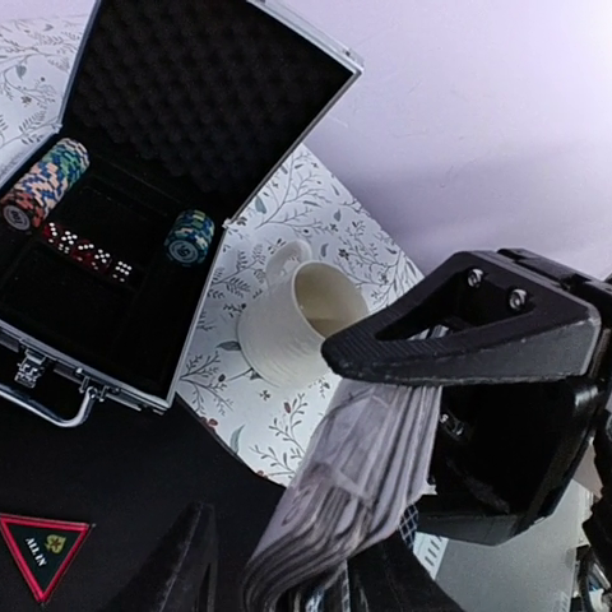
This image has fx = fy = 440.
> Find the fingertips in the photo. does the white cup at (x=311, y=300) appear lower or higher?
In the photo, the white cup at (x=311, y=300) appears higher than the fingertips.
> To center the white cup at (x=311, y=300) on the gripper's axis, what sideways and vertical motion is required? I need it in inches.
You'd move 1.1 in to the right and 3.7 in down.
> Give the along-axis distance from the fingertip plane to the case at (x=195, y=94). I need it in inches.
12.2 in ahead.
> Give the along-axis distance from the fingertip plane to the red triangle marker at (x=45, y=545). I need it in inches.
2.7 in ahead.
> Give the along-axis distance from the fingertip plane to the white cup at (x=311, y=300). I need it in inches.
12.5 in ahead.
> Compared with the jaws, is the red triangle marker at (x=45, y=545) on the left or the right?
Looks like left.
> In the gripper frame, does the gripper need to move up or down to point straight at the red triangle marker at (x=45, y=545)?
Go down.
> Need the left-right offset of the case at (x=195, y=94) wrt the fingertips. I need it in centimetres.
That's 7.2 cm to the left.
